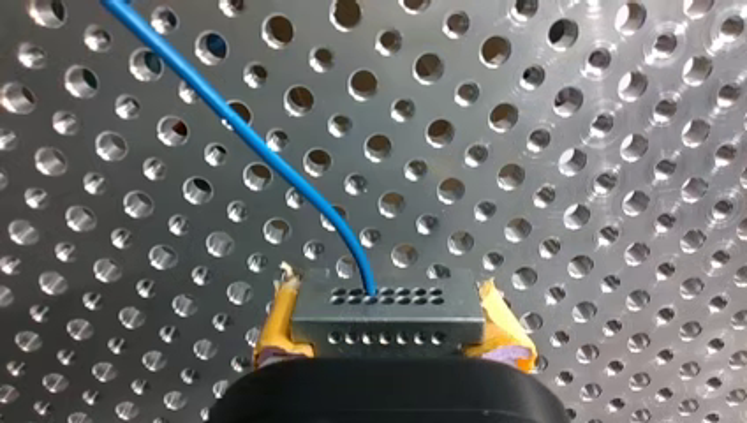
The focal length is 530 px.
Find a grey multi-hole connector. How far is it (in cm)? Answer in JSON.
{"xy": [421, 319], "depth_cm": 11.0}
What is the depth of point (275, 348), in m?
0.11
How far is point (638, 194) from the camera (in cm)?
18.5
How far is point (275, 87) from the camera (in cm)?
16.0
